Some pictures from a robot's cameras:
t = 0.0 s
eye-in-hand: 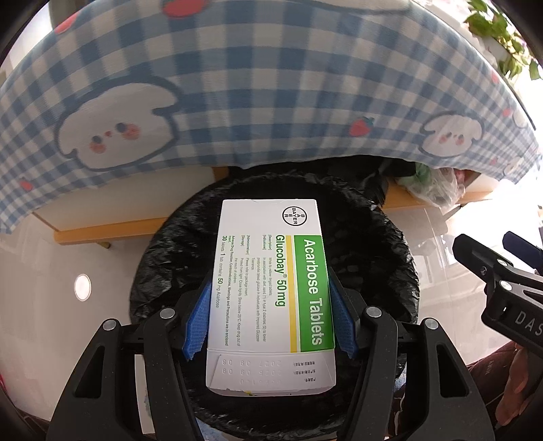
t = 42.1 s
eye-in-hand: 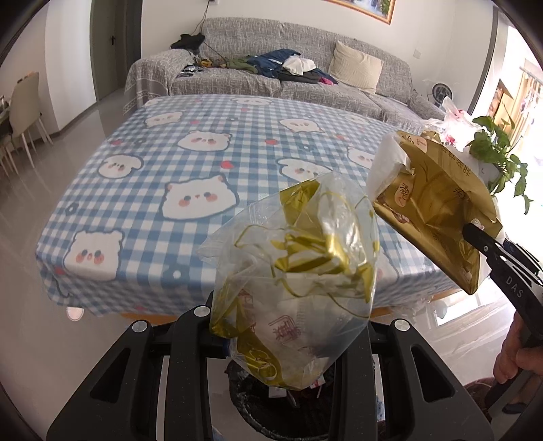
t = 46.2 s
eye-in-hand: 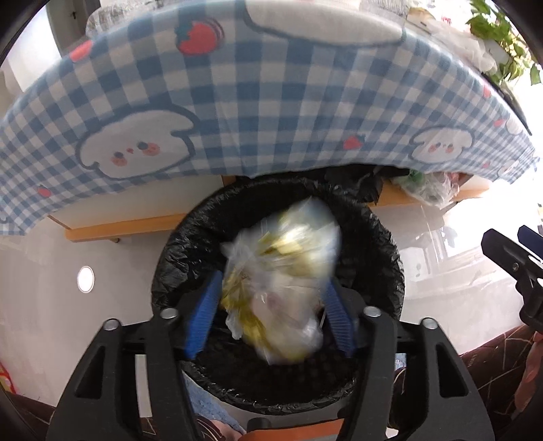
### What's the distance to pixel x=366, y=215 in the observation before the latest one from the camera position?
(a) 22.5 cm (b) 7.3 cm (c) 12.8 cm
b

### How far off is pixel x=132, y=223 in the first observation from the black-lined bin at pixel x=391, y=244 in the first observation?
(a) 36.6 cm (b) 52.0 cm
a

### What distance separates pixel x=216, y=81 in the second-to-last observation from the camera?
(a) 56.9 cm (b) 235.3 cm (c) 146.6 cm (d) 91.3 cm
d

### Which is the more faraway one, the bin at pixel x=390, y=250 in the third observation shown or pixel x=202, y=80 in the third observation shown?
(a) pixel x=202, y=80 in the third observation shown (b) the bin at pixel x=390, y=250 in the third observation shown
b

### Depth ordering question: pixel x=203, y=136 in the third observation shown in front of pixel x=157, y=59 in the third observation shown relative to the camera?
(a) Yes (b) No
b

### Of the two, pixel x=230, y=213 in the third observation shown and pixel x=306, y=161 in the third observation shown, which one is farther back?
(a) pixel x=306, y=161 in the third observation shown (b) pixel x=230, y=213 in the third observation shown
b

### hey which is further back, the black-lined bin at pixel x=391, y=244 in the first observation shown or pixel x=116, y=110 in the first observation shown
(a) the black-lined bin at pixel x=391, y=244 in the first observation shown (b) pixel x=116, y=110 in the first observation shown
a

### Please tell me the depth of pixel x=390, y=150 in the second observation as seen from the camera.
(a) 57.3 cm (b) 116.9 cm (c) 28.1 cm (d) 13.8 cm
d

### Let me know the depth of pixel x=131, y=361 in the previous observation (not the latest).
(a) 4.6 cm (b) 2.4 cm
a

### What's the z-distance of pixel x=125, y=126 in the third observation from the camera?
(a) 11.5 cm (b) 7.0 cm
a

